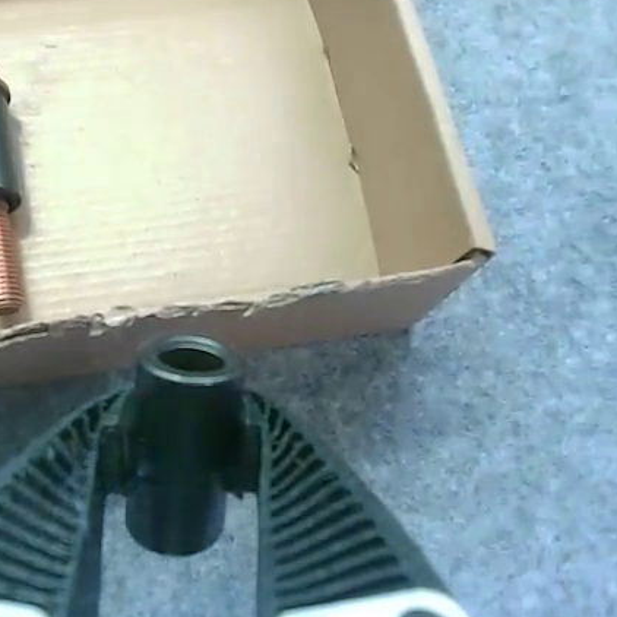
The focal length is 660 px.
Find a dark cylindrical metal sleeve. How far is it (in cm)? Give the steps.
Pixel: (183, 410)
Edge pixels: (182, 337), (182, 554)
Span in pixels = 554 - 337 = 217 px
Physical span ≈ 4.0 cm
Distance = focal length * physical span / span in pixels = 660 * 4.0 / 217 = 12.2 cm
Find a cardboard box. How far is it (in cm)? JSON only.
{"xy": [249, 179], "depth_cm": 19.8}
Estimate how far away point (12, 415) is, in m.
0.17
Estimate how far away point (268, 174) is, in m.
0.20
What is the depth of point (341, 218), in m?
0.19
